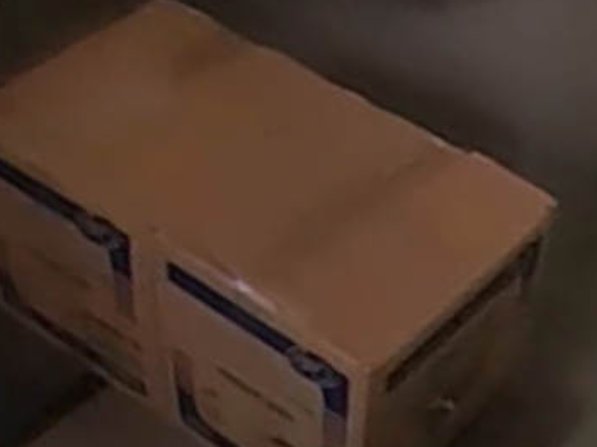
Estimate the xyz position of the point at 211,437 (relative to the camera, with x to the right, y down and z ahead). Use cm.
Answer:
(-9.6, 23.9, 147.4)

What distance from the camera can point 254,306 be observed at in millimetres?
1258

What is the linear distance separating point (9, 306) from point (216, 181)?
0.35m

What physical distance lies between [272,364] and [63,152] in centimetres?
32.8

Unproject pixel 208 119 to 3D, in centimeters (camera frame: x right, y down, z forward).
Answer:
(-9.8, -11.4, 146.8)

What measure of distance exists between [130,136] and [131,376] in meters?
0.27

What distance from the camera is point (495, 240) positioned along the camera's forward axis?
4.590ft

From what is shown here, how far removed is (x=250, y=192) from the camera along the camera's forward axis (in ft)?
4.81

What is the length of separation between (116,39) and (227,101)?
159mm

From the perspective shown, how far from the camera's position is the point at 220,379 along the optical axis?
1.39m

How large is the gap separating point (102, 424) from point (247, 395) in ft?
0.88

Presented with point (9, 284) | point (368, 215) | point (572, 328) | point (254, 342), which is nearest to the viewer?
point (254, 342)

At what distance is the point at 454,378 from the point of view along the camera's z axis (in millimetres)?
1301

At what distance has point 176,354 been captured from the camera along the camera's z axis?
1414 mm

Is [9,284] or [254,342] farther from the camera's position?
[9,284]

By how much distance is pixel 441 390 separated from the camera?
1.29 m

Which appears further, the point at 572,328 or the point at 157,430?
the point at 572,328

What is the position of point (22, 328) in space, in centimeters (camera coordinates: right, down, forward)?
(-33.1, 12.8, 162.6)

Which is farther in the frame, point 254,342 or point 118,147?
point 118,147

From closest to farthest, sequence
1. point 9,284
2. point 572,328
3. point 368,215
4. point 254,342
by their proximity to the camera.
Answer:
1. point 254,342
2. point 368,215
3. point 9,284
4. point 572,328

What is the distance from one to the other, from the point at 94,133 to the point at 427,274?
1.327 ft

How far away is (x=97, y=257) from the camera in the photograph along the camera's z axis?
1.42 meters

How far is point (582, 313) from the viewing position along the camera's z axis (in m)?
1.97
